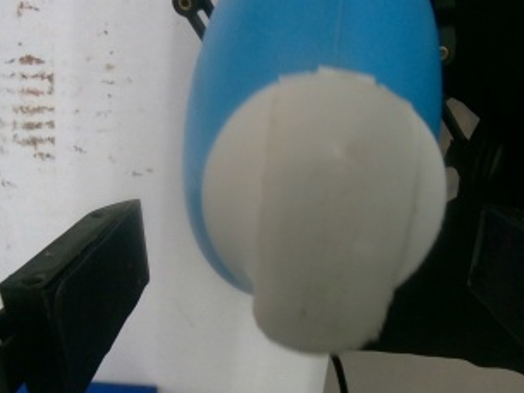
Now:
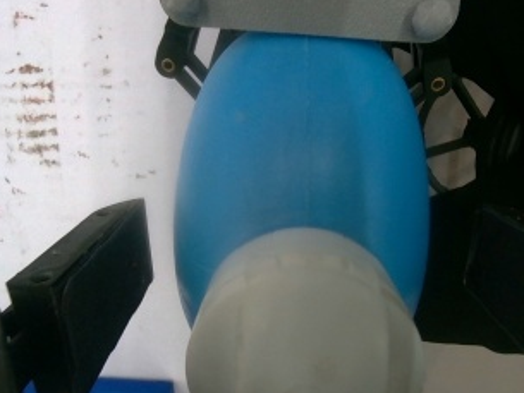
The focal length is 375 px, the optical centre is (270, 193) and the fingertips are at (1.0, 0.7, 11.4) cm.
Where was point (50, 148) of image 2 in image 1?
[46, 141]
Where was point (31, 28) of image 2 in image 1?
[36, 19]
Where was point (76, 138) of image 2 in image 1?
[73, 132]
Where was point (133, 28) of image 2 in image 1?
[140, 25]
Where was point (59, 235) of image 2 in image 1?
[50, 234]
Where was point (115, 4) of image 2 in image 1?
[123, 1]
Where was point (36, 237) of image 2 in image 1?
[24, 232]
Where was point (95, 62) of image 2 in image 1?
[99, 57]
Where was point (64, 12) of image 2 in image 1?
[70, 6]
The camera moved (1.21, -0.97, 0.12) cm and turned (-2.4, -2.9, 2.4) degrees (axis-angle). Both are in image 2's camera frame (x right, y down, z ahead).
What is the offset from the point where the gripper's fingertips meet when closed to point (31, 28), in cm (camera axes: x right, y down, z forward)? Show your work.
Match in image 1: (36, 19)
Lens distortion: small
Without the rotation = (36, 19) rotated by (2.4, 2.9, -2.4) degrees = (50, 15)
Shift in x = 50 − 31 = 19 px
Pixels from centre = 50 − 270 = -220 px
Depth = (focal length × move right − pixels from centre × move ahead) / shift = (375 × 1.21 − (-220) × 0.12) / 19 = (453.75 − (-26.4)) / 19 = 480.15 / 19 = 25.3 cm
Right of the camera ≈ -16.3 cm
Down from the camera ≈ -11.3 cm
Offset = (right, down, depth) − fingertips = (-16.3, -11.3, 25.3) − (1.0, 0.7, 11.4) = (-17.3, -12.0, 13.9) cm
Between the fingers? no
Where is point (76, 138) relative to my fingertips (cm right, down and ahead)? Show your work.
Match in image 1: (73, 132)
Lens distortion: small
Without the rotation = (73, 132) rotated by (2.4, 2.9, -2.4) degrees = (93, 125)
Shift in x = 93 − 76 = 17 px
Pixels from centre = 93 − 270 = -177 px
Depth = (focal length × move right − pixels from centre × move ahead) / shift = (375 × 1.21 − (-177) × 0.12) / 17 = (453.75 − (-21.24)) / 17 = 474.99 / 17 = 27.9 cm
Right of the camera ≈ -14.6 cm
Down from the camera ≈ -4.2 cm
Offset = (right, down, depth) − fingertips = (-14.6, -4.2, 27.9) − (1.0, 0.7, 11.4) = (-15.6, -4.9, 16.5) cm
Between the fingers? no
